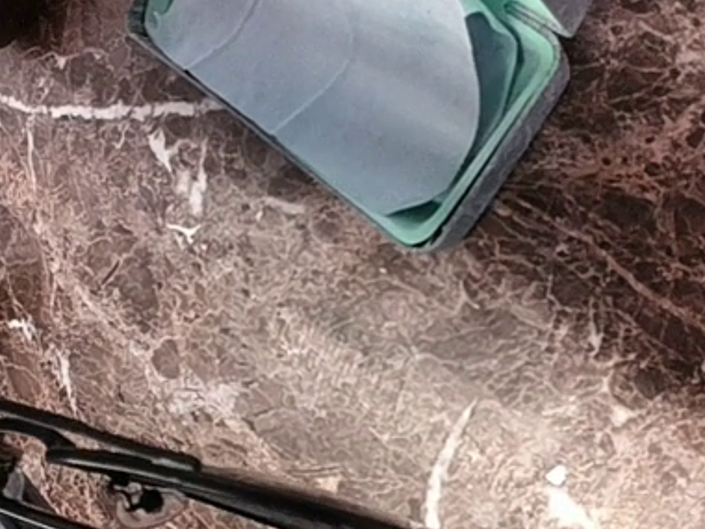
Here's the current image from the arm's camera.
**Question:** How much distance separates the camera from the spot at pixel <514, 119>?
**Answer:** 0.148 m

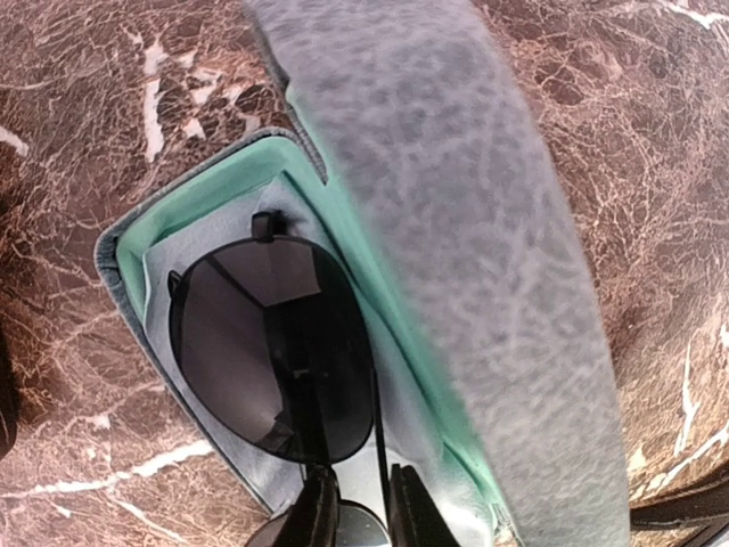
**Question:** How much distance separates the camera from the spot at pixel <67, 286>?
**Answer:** 0.109 m

